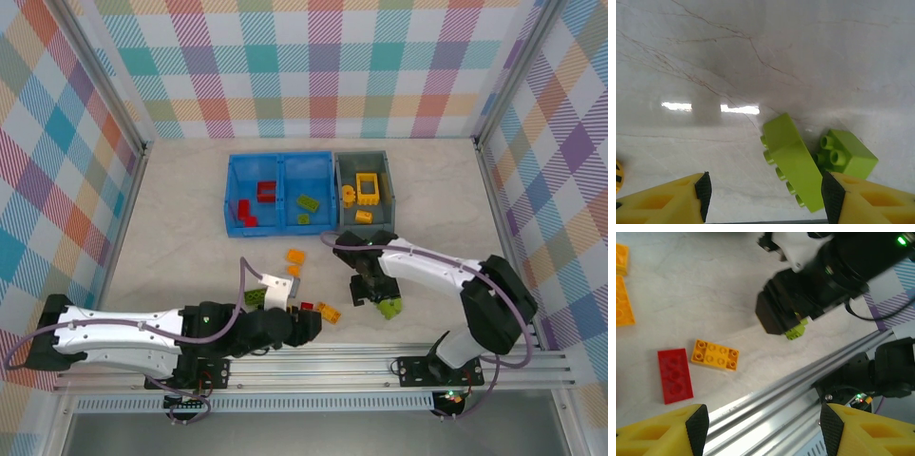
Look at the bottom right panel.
the yellow-orange brick near <715, 354> depth from viewpoint (millimetres) = 253
the yellow-orange brick near <715, 354> aperture needed (millimetres) = 31
length estimate for the yellow-orange brick near <715, 354> (millimetres) = 63
